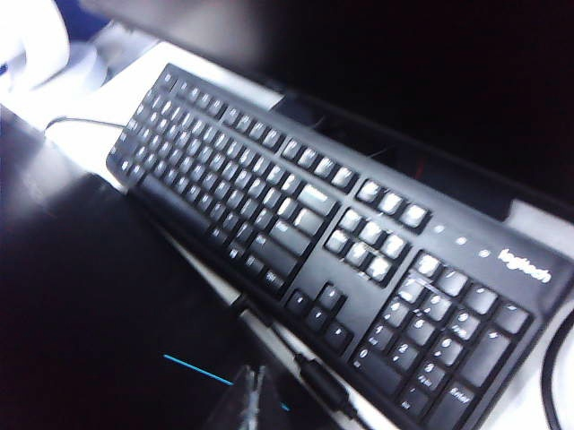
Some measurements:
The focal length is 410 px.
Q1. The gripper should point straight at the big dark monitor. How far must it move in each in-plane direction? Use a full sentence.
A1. The gripper is lined up with the big dark monitor once it moves 0.080 m right and 0.041 m up.

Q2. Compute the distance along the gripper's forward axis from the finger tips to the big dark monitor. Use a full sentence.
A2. The forward offset of the big dark monitor from the gripper's fingertips along the gripper's pointing direction is 0.111 m.

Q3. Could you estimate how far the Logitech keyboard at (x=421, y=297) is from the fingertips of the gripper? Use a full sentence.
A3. The Logitech keyboard lies roughly 0.174 m from the fingertips.

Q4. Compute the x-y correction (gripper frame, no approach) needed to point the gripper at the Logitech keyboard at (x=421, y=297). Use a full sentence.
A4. In the end effector's frame, pointing the fingers straight at the Logitech keyboard at (x=421, y=297) calls for a shift of 0.085 m right and 0.090 m down.

